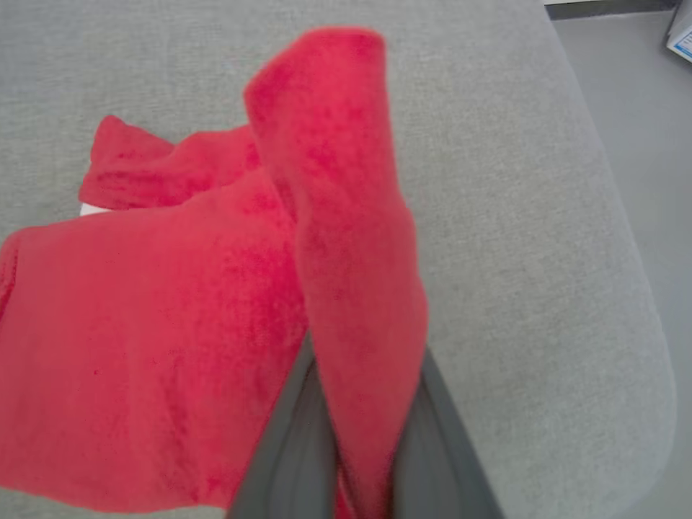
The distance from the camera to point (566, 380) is 18.3 centimetres.
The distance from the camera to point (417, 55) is 20.3 centimetres.
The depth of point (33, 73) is 19.1 centimetres.
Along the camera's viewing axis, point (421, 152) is 19.3 centimetres out.
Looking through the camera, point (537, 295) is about 18.8 centimetres away.
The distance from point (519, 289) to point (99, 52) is 26.5 centimetres.
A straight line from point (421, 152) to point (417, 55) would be 6.1 centimetres long.
